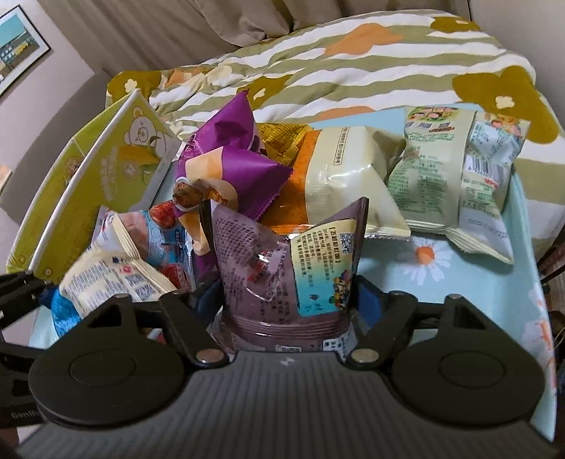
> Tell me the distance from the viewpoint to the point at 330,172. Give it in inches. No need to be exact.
7 in or so.
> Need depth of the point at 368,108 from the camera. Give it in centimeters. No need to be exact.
I'd say 54 cm.
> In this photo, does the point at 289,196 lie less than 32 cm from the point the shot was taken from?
yes
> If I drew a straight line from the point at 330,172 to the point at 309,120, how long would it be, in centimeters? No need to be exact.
roughly 46 cm
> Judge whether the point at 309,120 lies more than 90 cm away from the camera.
no
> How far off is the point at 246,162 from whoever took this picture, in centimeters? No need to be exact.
It's about 16 cm away.
